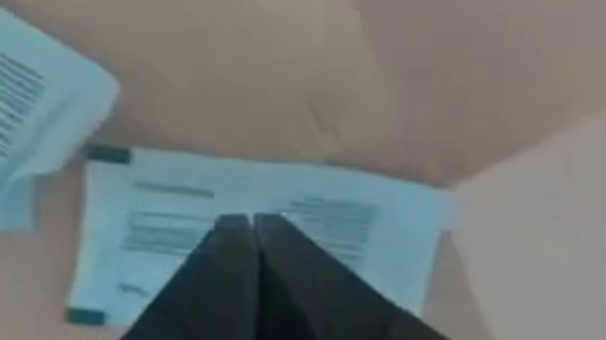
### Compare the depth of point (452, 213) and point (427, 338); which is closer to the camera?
point (427, 338)

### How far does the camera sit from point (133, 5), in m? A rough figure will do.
about 0.11 m

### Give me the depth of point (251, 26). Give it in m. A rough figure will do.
about 0.12 m

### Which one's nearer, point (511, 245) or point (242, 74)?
point (242, 74)

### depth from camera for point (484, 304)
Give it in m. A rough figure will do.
about 0.15 m

